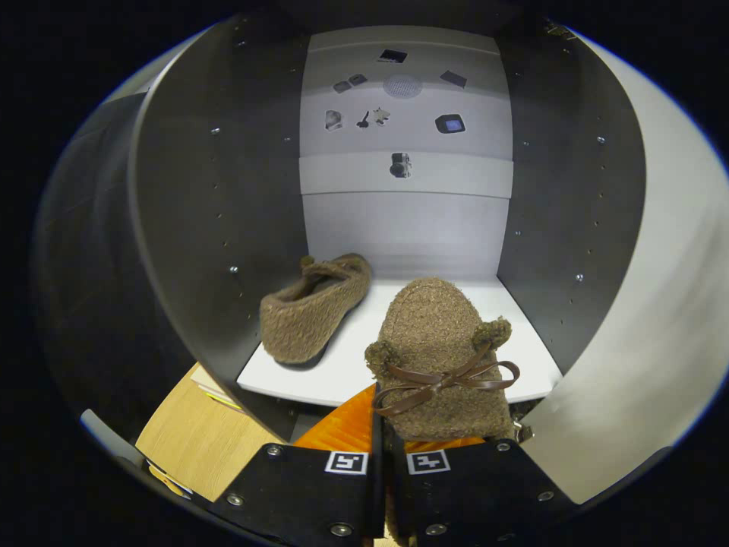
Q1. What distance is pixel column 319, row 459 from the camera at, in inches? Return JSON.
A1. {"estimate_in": 2.3}

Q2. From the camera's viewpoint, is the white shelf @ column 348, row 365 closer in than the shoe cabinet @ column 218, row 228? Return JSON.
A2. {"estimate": false}

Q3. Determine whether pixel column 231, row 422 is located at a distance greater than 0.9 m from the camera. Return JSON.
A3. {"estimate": false}

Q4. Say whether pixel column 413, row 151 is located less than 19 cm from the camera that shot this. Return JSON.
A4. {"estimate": false}

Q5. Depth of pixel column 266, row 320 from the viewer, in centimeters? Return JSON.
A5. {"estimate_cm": 20.4}

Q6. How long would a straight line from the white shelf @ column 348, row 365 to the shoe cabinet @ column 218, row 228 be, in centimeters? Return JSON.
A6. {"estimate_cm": 20.1}

